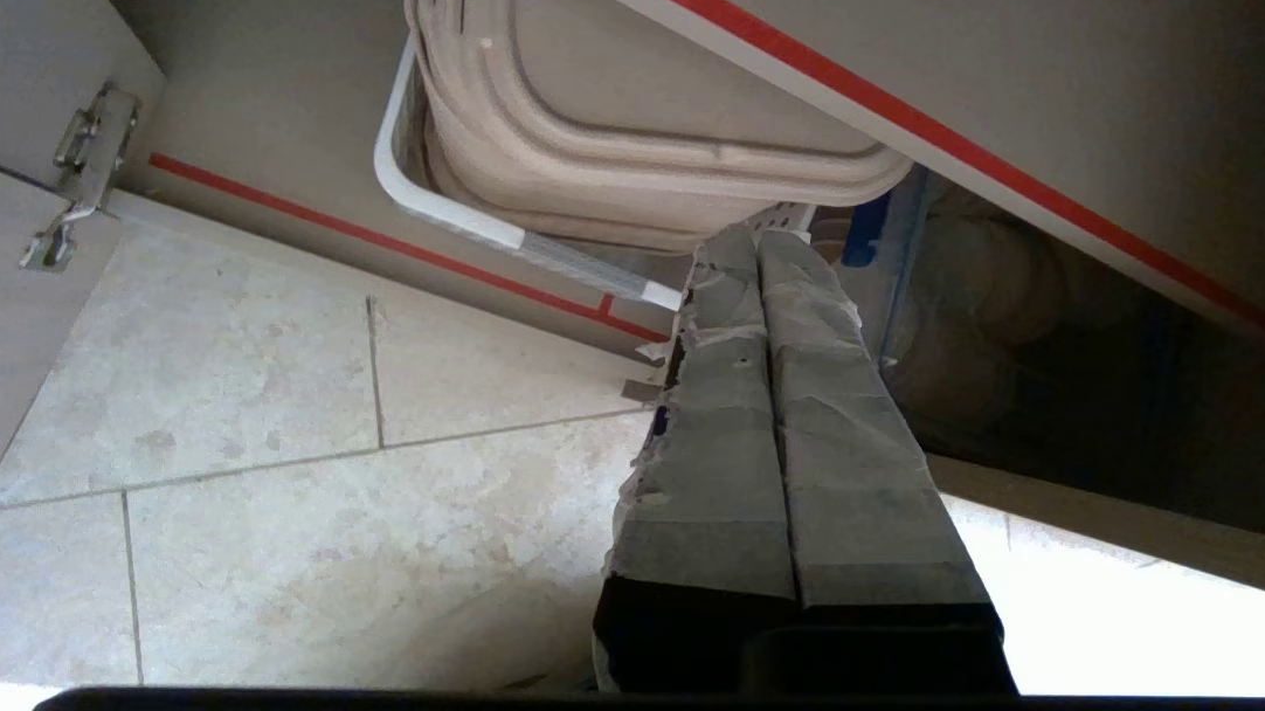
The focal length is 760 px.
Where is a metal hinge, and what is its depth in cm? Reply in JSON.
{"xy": [90, 147], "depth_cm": 42.0}
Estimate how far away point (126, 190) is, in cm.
51.9
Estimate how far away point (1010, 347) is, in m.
0.600
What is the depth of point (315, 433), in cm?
63.2
